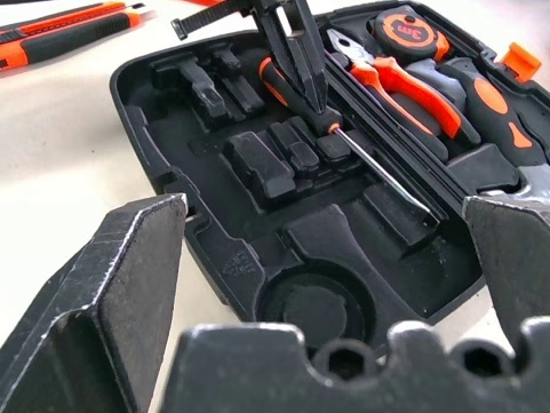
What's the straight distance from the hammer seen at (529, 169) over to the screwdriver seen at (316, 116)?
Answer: 14.0 centimetres
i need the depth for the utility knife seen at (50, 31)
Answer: 33.3 centimetres
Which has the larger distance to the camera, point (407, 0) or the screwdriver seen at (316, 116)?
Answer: point (407, 0)
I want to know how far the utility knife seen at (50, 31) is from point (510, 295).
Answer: 35.5 centimetres
